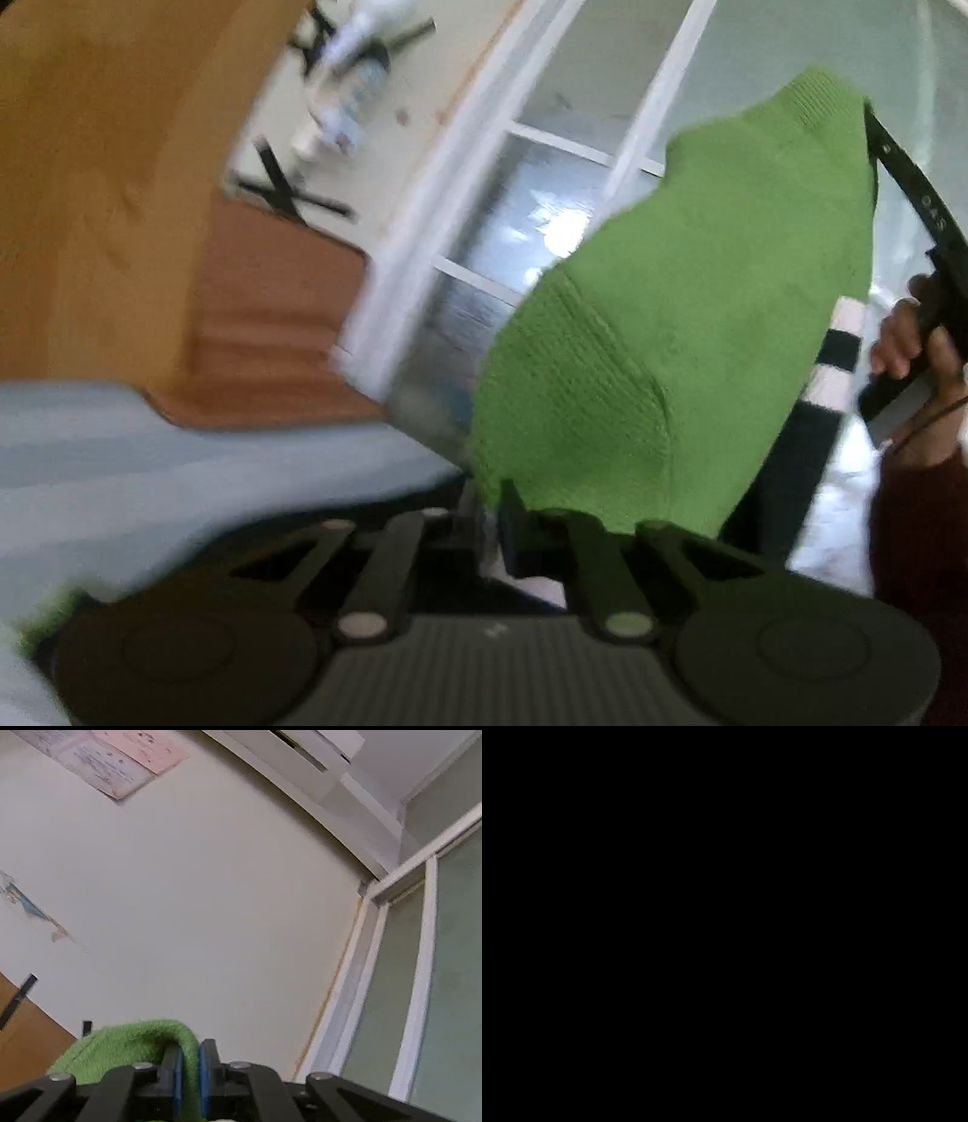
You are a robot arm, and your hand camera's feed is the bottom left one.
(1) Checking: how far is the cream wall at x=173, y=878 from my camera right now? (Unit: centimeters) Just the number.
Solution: 89.9
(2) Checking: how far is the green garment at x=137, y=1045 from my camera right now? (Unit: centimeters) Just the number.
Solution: 12.4
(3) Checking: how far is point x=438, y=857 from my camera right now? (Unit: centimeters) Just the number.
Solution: 85.1
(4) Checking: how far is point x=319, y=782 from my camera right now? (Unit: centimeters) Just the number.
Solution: 112.1
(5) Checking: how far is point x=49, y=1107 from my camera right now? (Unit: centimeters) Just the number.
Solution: 6.5
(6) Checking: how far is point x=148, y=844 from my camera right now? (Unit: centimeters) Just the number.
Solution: 91.8
